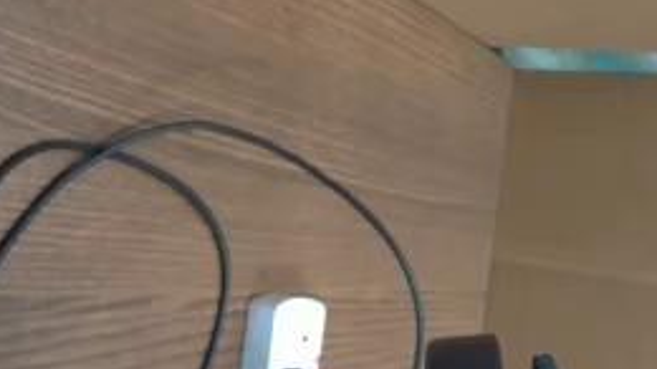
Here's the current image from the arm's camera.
The photo places the spot at pixel (x=625, y=84) at a depth of 84.8cm.
The distance between the lens and the spot at pixel (x=291, y=360) is 56.7cm.
The spot at pixel (x=87, y=347) sits 46.0cm from the camera.
In the depth comparison of the spot at pixel (x=347, y=44) and the spot at pixel (x=572, y=145), the closer one is the spot at pixel (x=347, y=44).
The extra depth of the spot at pixel (x=430, y=294) over the spot at pixel (x=61, y=142) is 35.8cm.
Taking depth into account, the spot at pixel (x=61, y=142) and the spot at pixel (x=347, y=44) are 26.5cm apart.
